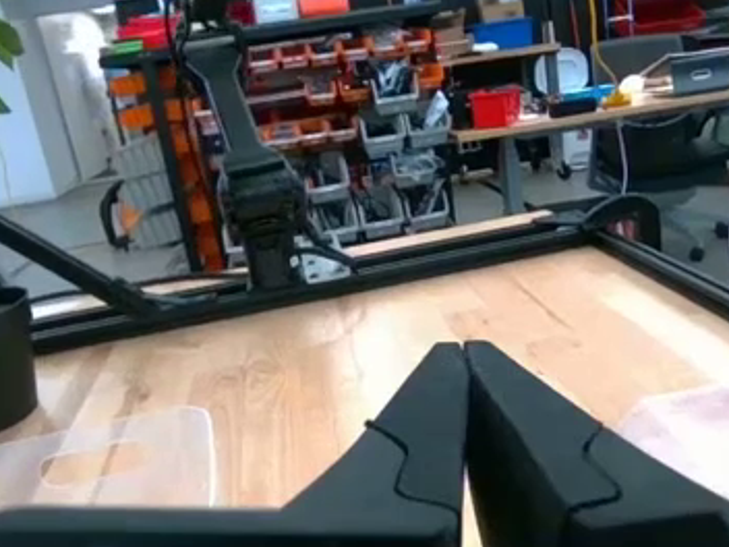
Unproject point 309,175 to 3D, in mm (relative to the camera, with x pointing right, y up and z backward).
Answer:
(-182, 333, -2259)

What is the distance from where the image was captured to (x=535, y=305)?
619 mm

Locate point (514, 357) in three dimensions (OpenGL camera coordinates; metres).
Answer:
(0.120, -0.067, -0.530)

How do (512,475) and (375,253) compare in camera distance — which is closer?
(512,475)

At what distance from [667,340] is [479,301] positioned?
18.9 centimetres

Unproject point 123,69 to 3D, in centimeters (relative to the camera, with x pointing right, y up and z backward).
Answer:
(-88.1, 74.8, -245.8)

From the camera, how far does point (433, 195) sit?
2.271 meters

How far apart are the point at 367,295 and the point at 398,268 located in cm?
5.2

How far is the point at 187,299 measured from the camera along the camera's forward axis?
2.426 ft

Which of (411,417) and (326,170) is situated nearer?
(411,417)

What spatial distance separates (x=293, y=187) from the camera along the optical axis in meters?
0.703

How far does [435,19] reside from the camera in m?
2.215

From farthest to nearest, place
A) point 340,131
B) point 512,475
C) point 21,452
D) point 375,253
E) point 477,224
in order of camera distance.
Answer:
point 340,131
point 477,224
point 375,253
point 21,452
point 512,475

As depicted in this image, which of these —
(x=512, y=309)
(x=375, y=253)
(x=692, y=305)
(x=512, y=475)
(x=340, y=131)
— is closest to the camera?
(x=512, y=475)

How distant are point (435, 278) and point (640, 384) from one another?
0.982ft

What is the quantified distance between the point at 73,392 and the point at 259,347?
6.53 inches

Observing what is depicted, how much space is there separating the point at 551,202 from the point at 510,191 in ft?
2.487

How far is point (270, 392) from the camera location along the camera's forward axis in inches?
21.32

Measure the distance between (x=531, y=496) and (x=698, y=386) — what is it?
0.438 metres

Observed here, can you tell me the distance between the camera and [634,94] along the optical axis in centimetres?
240.7

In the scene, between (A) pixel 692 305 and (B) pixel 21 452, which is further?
(A) pixel 692 305

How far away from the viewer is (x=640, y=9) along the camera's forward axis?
4.351m

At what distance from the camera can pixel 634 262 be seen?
2.191ft
